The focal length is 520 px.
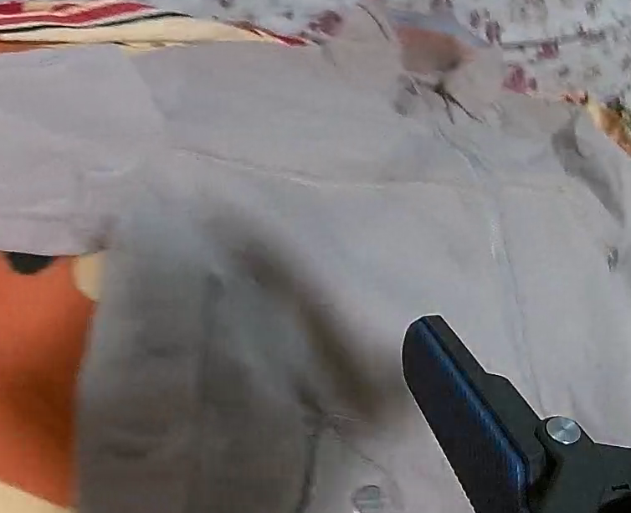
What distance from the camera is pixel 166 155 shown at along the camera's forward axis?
0.263m

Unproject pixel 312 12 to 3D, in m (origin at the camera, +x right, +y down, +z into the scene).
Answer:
(0.004, -0.215, 0.427)

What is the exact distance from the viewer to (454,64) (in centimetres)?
43.4

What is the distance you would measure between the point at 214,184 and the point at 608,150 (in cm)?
34.2

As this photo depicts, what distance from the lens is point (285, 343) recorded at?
0.748ft

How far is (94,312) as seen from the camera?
8.10 inches

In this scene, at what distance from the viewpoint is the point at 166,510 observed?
0.574ft

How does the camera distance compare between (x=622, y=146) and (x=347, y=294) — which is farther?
(x=622, y=146)

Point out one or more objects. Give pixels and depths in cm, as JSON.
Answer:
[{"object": "large grey button-front shirt", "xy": [367, 237], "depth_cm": 26.4}]

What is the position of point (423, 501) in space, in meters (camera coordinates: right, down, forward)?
(0.053, 0.108, 0.209)

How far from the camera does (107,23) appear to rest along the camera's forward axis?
37.5cm

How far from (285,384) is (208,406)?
0.113 feet

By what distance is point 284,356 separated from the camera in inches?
8.87

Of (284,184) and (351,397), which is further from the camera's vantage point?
(284,184)

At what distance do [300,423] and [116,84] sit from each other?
22.7 cm

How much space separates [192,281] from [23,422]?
3.91 inches

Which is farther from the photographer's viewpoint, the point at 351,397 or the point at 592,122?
the point at 592,122

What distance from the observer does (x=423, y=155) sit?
12.79 inches
